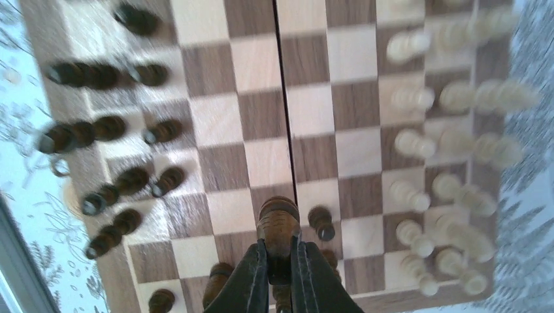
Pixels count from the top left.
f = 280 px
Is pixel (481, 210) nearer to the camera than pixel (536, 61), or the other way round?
pixel (481, 210)
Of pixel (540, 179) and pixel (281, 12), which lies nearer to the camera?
pixel (281, 12)
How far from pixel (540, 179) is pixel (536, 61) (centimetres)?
9.2
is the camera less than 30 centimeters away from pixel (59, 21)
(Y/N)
Y
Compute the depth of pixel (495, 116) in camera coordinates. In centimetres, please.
18.4
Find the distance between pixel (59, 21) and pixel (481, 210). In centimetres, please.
26.2
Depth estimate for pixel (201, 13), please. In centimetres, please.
16.1
